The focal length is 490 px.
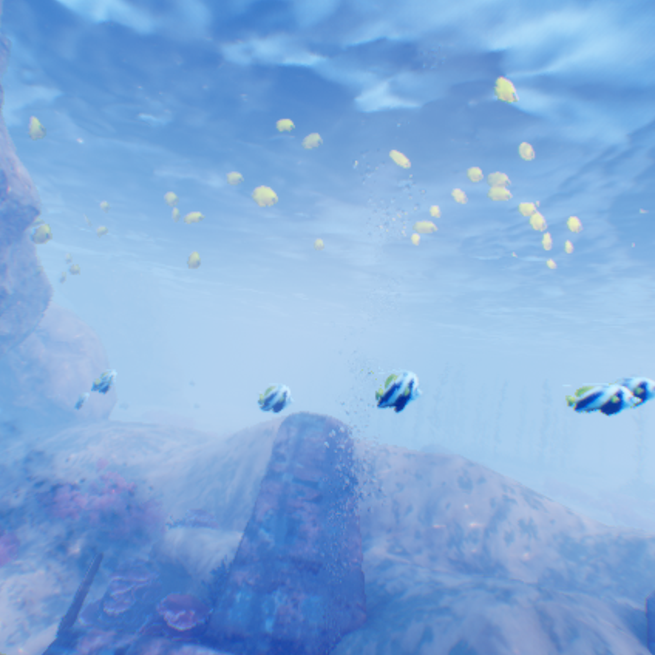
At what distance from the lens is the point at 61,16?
11974mm

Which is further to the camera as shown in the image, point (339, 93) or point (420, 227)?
point (420, 227)

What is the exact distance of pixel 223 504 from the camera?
13.5 m

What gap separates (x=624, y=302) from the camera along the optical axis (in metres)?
32.9

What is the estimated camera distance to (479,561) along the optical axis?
10.9 m

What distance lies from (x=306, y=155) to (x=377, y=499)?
12.0 metres

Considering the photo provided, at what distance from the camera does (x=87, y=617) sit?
9790mm

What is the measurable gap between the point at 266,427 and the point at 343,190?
10.6 metres

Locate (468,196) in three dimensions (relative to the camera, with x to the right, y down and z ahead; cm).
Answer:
(557, -518, 1945)

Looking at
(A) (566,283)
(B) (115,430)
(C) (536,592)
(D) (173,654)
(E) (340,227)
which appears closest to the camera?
(D) (173,654)

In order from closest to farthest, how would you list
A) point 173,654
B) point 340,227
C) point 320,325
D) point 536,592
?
point 173,654 < point 536,592 < point 340,227 < point 320,325

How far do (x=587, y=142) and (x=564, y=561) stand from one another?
11265 mm

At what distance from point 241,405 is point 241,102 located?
5038 centimetres

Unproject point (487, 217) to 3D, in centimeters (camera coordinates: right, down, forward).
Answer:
(689, -479, 2129)

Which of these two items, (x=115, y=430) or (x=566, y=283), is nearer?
(x=115, y=430)

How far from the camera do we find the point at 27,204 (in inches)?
530

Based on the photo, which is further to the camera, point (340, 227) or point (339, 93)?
point (340, 227)

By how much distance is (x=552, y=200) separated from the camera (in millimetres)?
18618

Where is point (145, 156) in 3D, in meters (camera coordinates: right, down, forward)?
(-7.48, -7.05, 20.05)

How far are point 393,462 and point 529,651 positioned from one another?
667 centimetres

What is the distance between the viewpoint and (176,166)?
67.5ft

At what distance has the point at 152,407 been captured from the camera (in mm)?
44714

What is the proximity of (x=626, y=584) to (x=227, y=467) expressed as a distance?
32.3 feet
